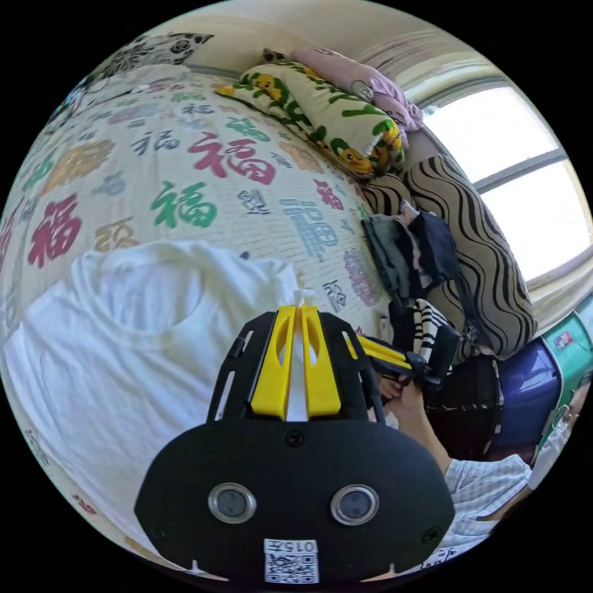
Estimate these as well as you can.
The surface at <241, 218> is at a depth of 0.303 meters.
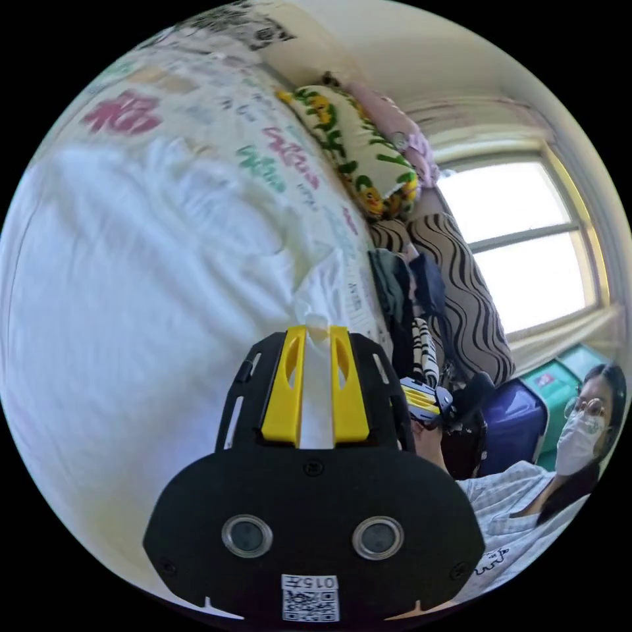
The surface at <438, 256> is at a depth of 0.931 meters.
